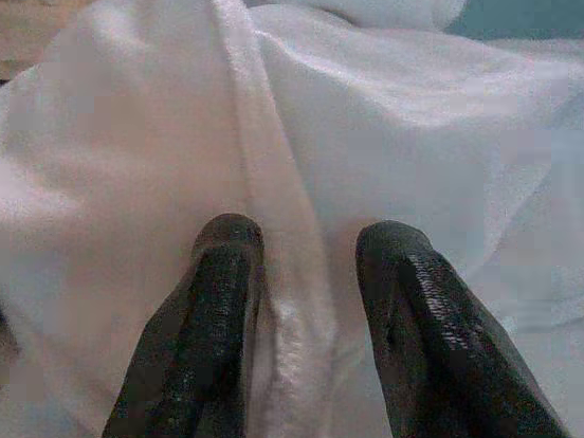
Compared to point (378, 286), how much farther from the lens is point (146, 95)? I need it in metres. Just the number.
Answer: 0.032
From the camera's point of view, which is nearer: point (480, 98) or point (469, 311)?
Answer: point (469, 311)
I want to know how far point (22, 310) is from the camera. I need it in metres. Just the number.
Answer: 0.099
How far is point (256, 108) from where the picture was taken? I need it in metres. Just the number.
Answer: 0.103
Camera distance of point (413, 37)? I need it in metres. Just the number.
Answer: 0.141
